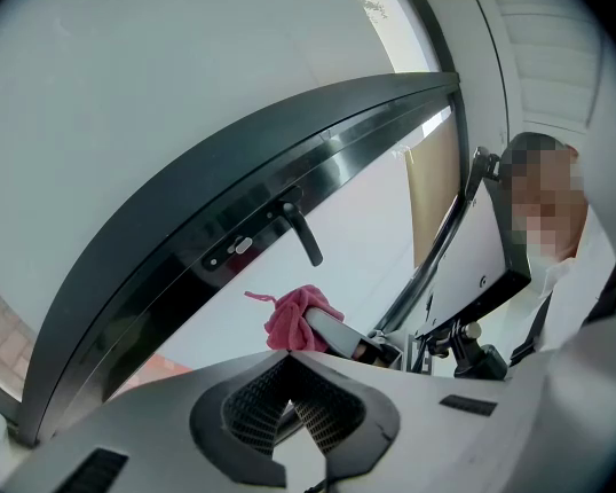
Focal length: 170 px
| camera-to-cloth seen at <297, 318> distance | 21.2 cm |
| estimated depth of the surface at <283, 126> | 22.3 cm |
| range to the surface at <384, 360> | 19.3 cm |
| distance between the surface at <283, 126> and the cloth seen at <297, 318> | 26.7 cm |
